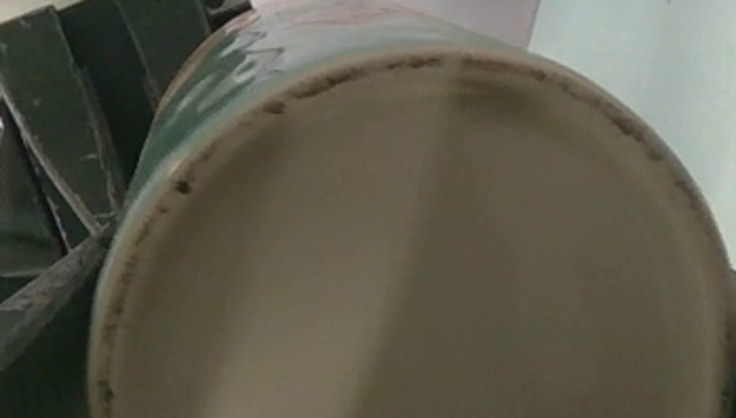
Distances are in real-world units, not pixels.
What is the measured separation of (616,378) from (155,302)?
0.167 feet

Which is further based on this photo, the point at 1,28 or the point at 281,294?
the point at 1,28

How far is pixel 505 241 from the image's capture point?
0.320ft

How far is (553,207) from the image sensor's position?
3.82 inches

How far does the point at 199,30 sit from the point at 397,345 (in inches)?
6.70

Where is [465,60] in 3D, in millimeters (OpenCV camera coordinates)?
(10, -15, 92)

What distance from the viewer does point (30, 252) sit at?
0.334 m

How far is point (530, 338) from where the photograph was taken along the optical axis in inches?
3.95

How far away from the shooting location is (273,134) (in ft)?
0.305

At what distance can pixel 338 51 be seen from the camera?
96mm

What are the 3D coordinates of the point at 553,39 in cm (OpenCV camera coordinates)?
(16.1, -14.7, 77.1)

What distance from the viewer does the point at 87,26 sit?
0.836ft

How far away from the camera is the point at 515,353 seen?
0.101 m

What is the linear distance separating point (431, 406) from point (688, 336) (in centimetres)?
3.0

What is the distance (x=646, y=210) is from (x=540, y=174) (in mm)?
13

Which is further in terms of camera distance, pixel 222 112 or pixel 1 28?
pixel 1 28

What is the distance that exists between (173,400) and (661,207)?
5.6 cm

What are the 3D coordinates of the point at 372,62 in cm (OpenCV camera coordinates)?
(0.1, -1.5, 9.2)

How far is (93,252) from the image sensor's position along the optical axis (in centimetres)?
13.2
